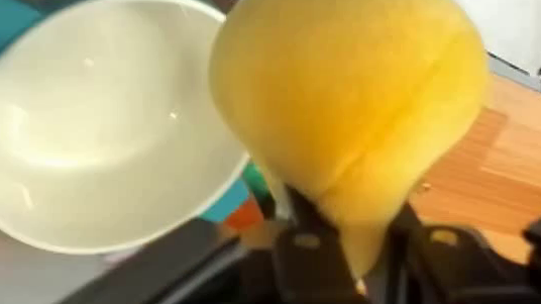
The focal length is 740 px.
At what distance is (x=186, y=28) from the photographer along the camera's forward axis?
27.4cm

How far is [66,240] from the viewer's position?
0.29 m

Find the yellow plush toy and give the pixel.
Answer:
(349, 71)

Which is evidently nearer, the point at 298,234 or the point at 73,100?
the point at 298,234

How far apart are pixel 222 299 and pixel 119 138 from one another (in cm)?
19.2

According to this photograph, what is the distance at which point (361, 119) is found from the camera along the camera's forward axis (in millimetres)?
139

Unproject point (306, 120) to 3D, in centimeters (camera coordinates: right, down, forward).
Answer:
(0.7, -0.6, 14.2)

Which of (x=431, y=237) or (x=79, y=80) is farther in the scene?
(x=79, y=80)

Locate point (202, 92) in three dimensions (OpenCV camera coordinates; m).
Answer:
(-0.028, -0.024, 0.300)

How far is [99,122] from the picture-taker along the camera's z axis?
0.951 ft

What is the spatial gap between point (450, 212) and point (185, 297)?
11.12 inches

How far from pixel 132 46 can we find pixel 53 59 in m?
0.03

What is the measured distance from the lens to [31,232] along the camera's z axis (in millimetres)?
275

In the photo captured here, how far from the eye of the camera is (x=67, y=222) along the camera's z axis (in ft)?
0.96

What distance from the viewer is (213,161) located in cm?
30.8

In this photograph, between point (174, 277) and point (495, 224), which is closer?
point (174, 277)

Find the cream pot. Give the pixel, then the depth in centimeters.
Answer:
(103, 122), 29.1 centimeters

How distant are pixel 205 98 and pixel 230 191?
0.04 metres

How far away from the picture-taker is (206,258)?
11.8 cm
